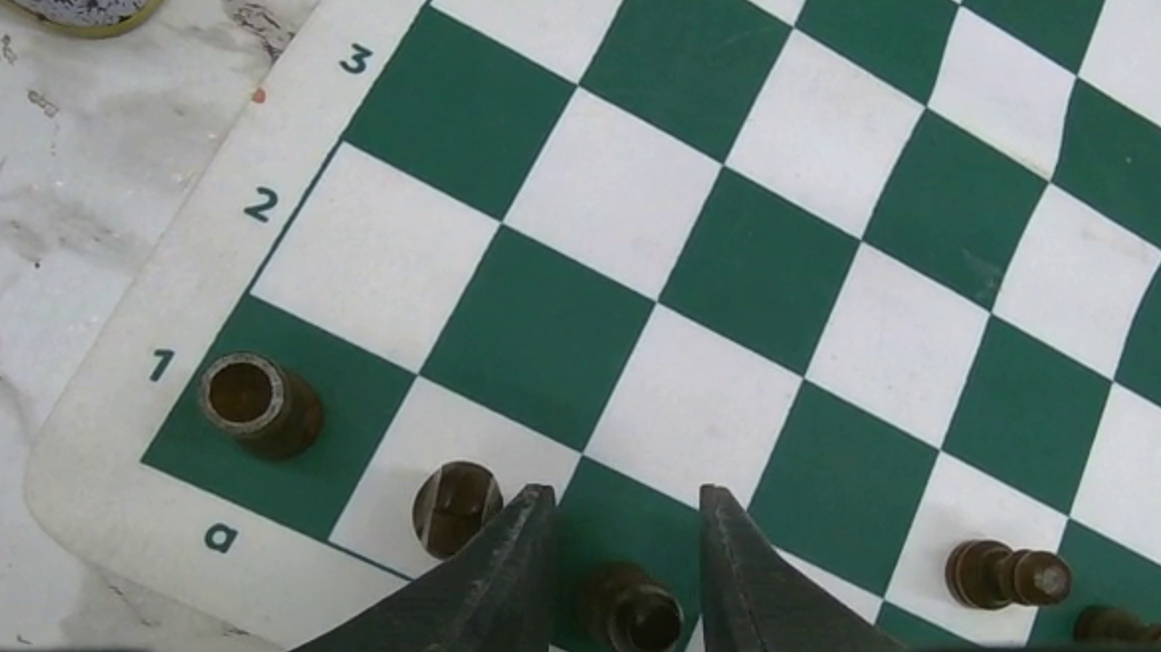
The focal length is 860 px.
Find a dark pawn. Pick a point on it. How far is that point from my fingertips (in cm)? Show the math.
Where the fingertips would meet: at (626, 505), depth ≈ 14.9 cm
Dark pawn: at (995, 575), depth ≈ 18.2 cm
Ahead = object depth - fingertip depth = 18.2 - 14.9 = 3.3 cm
Right of the fingertips ≈ 7.7 cm
Down from the fingertips ≈ 1.9 cm
Distance = √(ahead² + right² + down²) = √(3.3² + 7.7² + 1.9²) = 8.6 cm
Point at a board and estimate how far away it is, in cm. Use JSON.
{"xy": [860, 226], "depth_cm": 20.2}
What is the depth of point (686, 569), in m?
0.180
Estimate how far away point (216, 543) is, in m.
0.160
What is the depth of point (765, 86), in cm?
20.1
